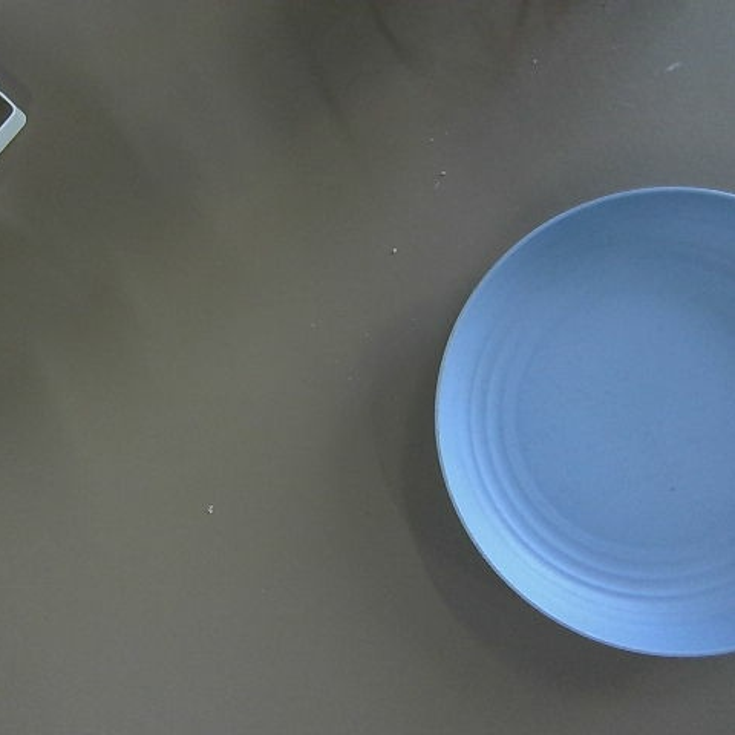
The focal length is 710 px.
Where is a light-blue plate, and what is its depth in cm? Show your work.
Location: (616, 414)
Edges: (593, 201), (593, 639)
Size in pixels = 639 − 201 = 438 px
Actual size ≈ 21.4 cm
Depth = focal length × actual size ÷ size in pixels = 710 × 21.4 ÷ 438 = 34.7 cm
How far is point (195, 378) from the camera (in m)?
0.392
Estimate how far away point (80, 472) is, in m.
0.396
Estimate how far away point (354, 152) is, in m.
0.389
